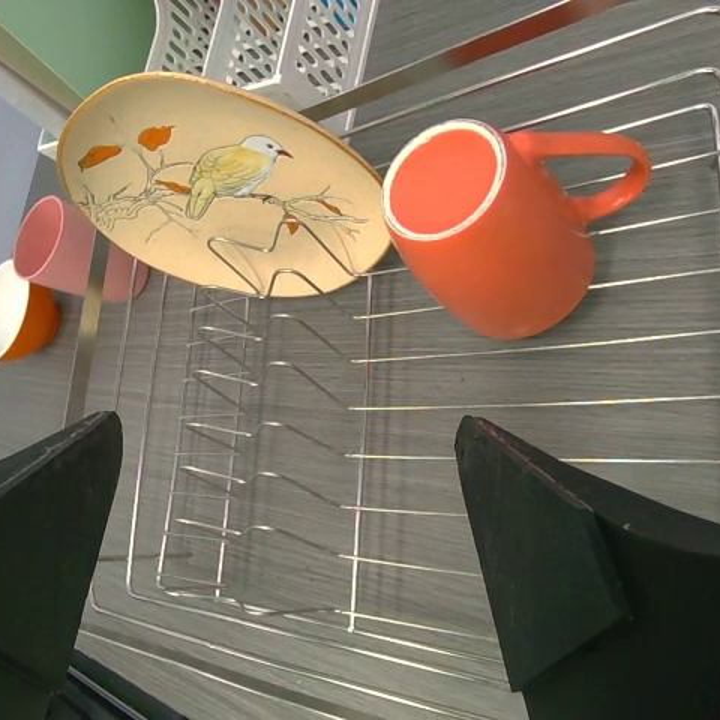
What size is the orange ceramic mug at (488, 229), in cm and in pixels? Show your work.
Real size ≈ 8.8 cm
Edge pixels: (445, 307), (542, 133)
Size in the image = √((542 − 445)² + (307 − 133)²) = 199 px
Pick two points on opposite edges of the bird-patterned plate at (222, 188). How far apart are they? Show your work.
Real size ≈ 19.2 cm
Edge pixels: (65, 126), (382, 253)
Size in the image = √((382 − 65)² + (253 − 126)²) = 341 px
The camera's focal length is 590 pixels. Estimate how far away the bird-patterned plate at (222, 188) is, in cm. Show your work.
Depth = focal length × real size ÷ size in the image = 590 × 19.2 ÷ 341 = 33.2 cm
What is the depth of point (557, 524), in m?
0.091
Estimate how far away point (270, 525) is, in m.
0.417
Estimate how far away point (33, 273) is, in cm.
52.4
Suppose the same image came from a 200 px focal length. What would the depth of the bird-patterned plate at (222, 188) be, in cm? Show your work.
Depth = focal length × real size ÷ size in the image = 200 × 19.2 ÷ 341 = 11.3 cm
